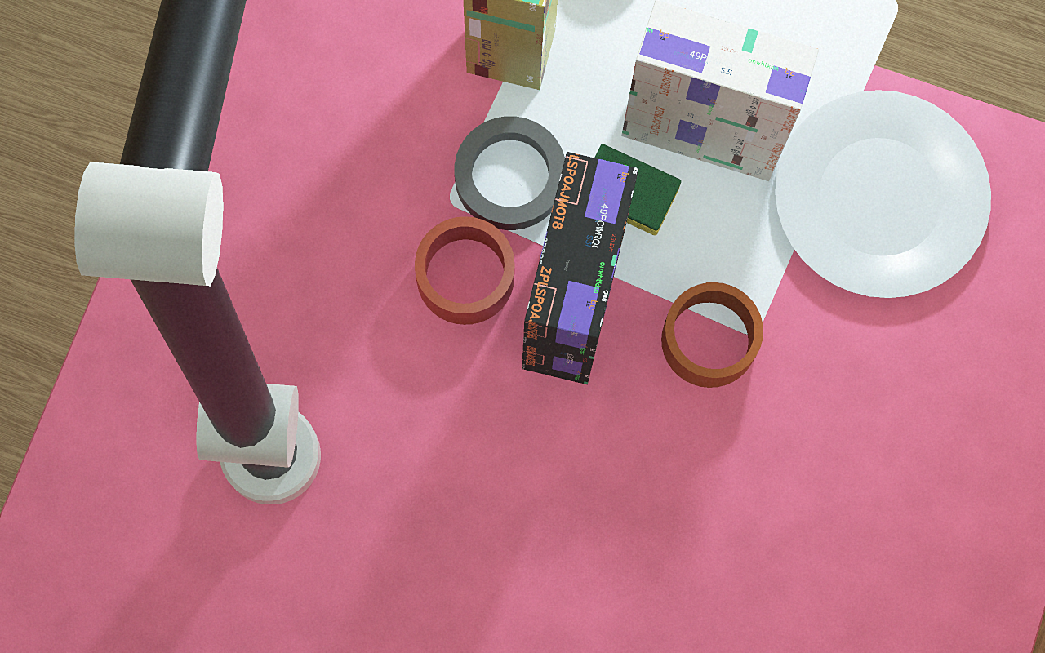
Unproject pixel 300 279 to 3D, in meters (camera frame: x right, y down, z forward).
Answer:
(-0.217, -0.046, 1.947)

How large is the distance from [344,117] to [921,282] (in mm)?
590

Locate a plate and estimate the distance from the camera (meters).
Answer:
(882,193), 1.968 meters

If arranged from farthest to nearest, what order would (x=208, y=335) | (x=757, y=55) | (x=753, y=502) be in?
(x=753, y=502) → (x=757, y=55) → (x=208, y=335)

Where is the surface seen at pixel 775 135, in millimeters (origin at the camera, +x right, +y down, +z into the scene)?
(233, -176, 1844)

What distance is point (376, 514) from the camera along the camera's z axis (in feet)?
6.224

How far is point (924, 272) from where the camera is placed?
6.368 ft

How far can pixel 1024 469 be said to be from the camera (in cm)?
191.3

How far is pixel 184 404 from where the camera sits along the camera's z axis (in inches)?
75.54

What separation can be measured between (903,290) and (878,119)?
0.176 m

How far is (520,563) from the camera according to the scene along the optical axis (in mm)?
1888

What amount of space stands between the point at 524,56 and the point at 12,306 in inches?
45.37

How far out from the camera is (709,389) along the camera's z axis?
192.7 cm

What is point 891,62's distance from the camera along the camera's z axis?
287.9 cm

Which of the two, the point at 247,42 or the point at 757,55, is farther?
the point at 247,42

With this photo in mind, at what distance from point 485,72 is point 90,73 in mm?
1064

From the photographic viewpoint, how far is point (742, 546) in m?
1.894

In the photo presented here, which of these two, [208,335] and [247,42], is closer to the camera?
[208,335]

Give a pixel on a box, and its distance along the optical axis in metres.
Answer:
[716, 90], 1.780 metres
